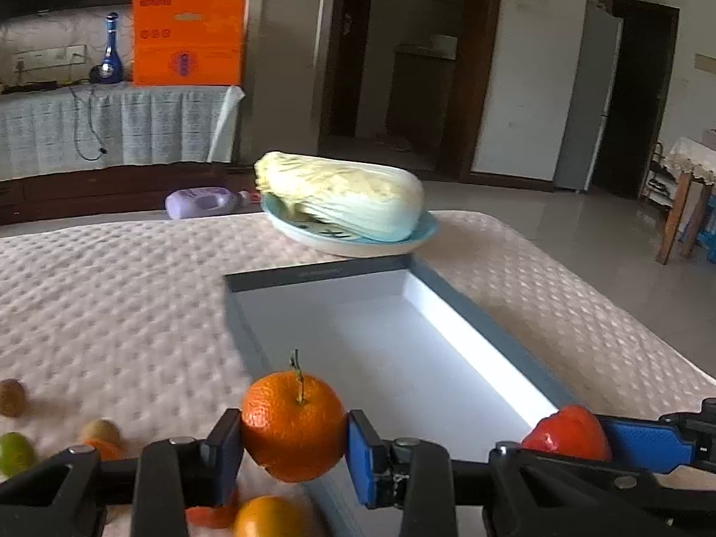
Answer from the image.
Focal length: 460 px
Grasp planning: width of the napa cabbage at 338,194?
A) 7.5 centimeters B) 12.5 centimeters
A
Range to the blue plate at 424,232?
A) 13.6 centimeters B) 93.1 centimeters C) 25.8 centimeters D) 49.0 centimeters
D
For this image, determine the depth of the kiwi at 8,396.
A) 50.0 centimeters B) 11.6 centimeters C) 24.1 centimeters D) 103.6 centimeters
C
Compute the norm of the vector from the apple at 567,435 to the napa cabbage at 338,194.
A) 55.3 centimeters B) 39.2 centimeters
B
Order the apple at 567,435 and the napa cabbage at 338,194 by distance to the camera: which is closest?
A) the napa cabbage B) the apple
B
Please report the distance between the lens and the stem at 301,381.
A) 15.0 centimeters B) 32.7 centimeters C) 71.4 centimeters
A
